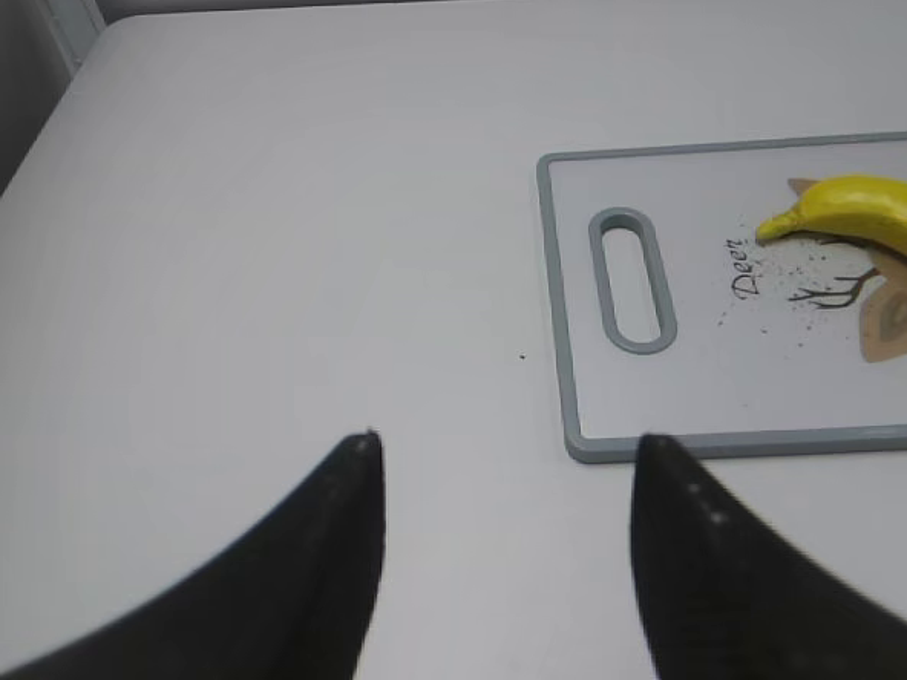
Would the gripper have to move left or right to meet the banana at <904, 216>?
right
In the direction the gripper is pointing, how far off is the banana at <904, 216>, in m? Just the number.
0.307
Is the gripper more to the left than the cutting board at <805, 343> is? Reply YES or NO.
YES
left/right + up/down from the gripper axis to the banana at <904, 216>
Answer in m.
right 0.223, down 0.036
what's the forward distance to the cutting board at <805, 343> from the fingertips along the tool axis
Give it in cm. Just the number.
26.8
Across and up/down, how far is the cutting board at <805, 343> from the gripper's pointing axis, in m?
right 0.162, down 0.095
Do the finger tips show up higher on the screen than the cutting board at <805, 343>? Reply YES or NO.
NO
